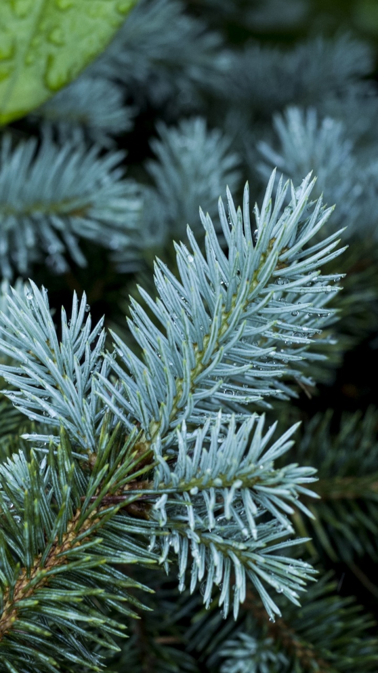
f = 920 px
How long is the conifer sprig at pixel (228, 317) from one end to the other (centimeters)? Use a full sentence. The estimate for the length of the conifer sprig at pixel (228, 317) is 9.5 centimeters.
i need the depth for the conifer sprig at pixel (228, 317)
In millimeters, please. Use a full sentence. The distance between the lens and the conifer sprig at pixel (228, 317) is 294 millimeters.
